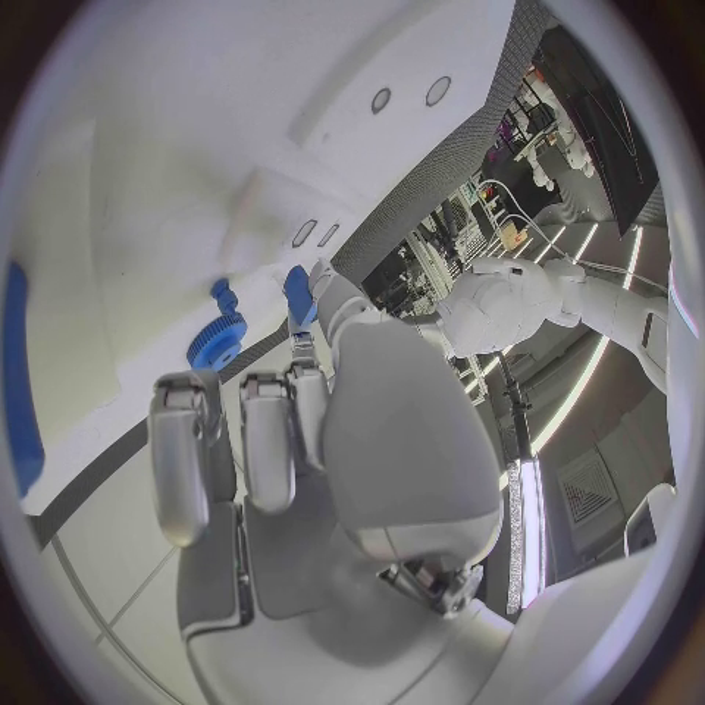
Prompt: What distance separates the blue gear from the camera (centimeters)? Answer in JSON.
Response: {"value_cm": 15.4}

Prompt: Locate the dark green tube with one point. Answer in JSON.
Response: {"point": null}

